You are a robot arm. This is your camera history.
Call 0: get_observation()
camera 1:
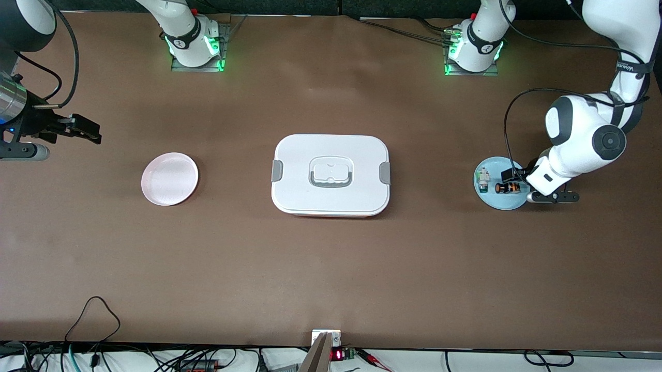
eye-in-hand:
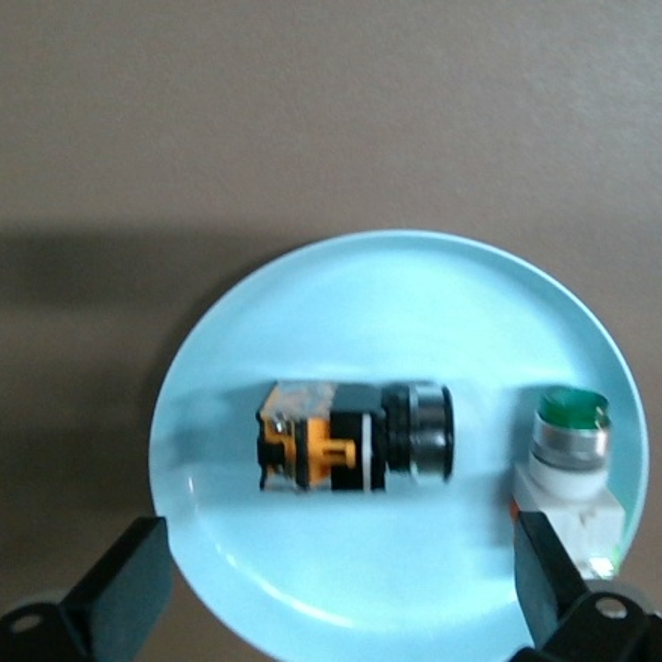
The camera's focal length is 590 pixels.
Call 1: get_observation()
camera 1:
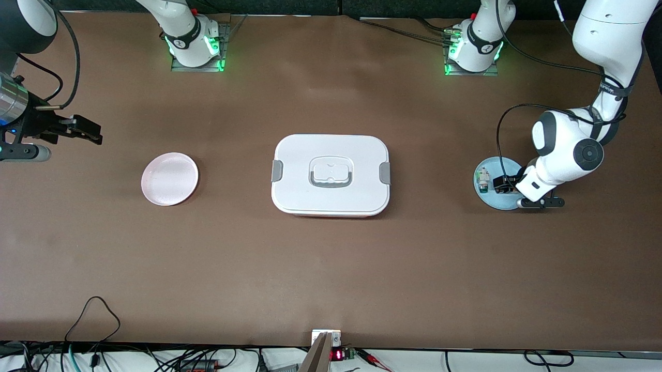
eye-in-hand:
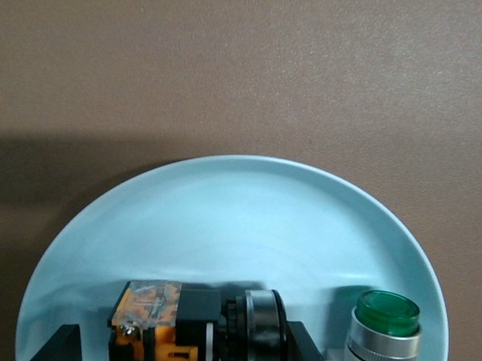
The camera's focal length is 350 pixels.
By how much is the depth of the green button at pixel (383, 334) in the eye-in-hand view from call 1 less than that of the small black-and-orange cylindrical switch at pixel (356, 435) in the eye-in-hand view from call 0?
5.7cm
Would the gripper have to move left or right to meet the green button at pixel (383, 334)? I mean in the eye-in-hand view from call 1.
right
